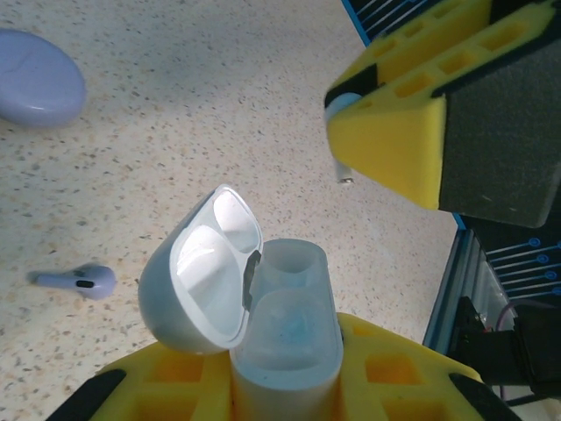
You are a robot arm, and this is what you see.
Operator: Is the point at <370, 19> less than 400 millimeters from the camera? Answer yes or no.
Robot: No.
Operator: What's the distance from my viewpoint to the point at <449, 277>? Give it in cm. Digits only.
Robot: 51.3
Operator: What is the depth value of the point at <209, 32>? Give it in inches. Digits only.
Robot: 12.0
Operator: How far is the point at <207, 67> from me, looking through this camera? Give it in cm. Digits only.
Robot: 28.6
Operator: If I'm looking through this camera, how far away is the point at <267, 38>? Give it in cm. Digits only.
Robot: 37.1
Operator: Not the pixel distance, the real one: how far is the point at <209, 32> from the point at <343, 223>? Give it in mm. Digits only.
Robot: 220
